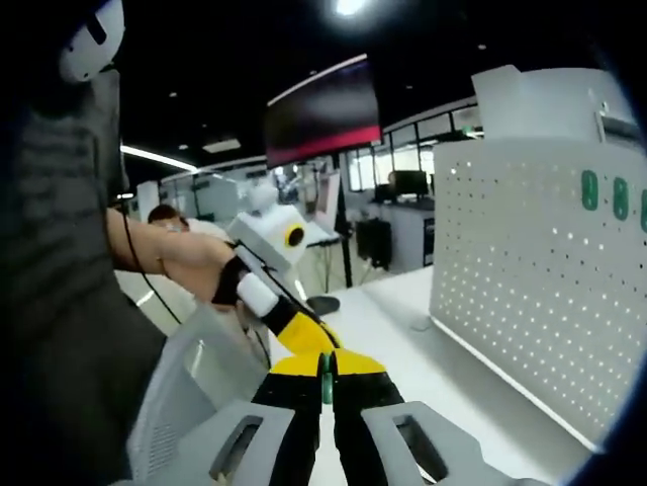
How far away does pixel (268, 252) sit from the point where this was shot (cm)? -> About 20.7 cm from the camera.
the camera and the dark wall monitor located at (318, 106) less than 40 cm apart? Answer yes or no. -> no
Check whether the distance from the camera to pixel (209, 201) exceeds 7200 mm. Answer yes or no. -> no
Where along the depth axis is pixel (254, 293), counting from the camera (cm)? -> Close to 15.7 cm.
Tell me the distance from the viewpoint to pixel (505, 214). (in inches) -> Close to 8.8 in.
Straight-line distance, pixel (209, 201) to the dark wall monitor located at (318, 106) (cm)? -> They're about 507.0 cm apart.
